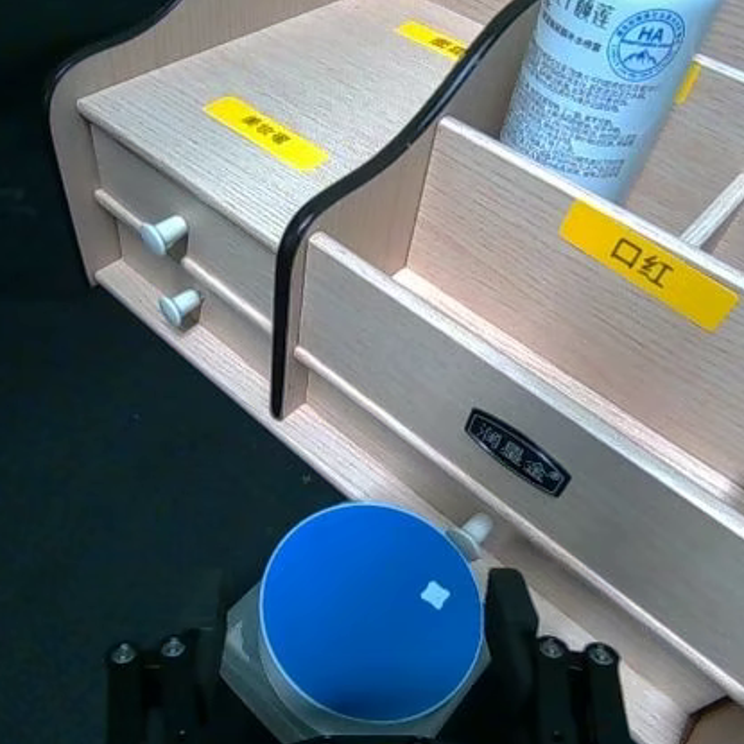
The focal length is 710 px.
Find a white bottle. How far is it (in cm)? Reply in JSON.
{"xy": [628, 6], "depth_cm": 17.1}
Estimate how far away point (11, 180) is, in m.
0.343
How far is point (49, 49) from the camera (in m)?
0.427
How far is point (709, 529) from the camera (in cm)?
15.2
